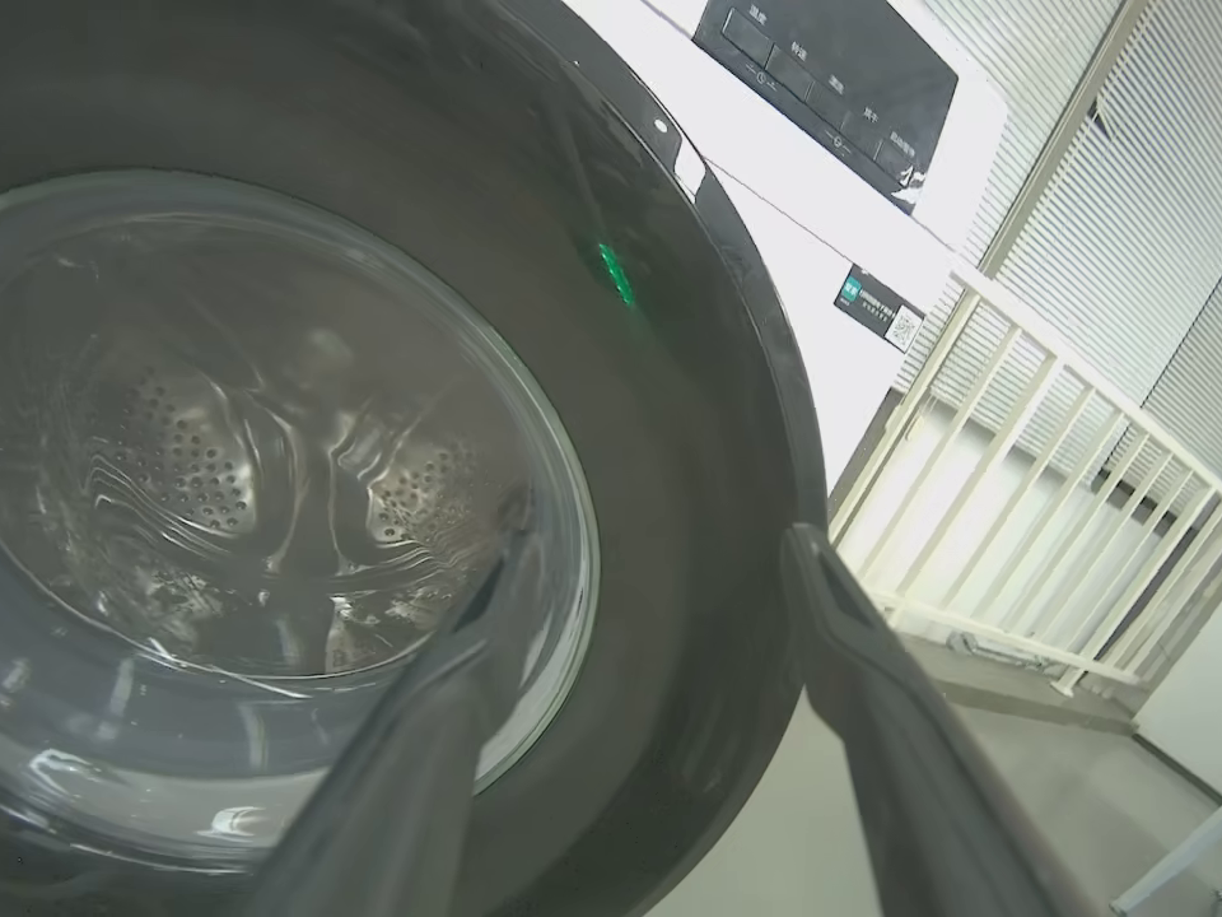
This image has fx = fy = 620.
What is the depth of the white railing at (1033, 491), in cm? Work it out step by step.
True size ≈ 86.9 cm
Endpoints: (937, 626), (1111, 384)
Size in pixels = sqrt((1111 - 937)^2 + (626 - 384)^2) = 298 px
Depth = focal length * true size / size in pixels = 620 * 86.9 / 298 = 180.8 cm
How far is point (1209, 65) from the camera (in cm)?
152.9
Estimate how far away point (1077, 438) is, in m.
1.807
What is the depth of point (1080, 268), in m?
1.636
